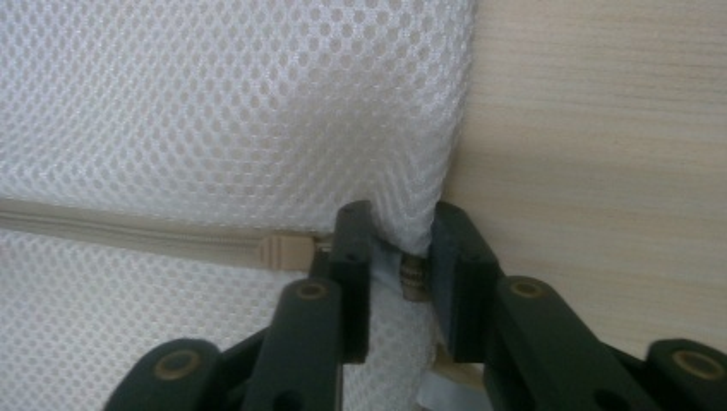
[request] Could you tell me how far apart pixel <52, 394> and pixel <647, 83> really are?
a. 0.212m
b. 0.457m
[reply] a.
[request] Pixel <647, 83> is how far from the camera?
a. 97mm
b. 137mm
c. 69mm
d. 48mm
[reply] a.
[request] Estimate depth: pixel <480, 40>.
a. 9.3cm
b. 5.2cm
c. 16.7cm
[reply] a.
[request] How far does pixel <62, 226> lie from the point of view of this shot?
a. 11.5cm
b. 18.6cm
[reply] a.
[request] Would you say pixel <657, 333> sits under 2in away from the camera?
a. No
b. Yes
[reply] a.
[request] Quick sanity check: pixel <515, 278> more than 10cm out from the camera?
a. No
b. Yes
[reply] a.
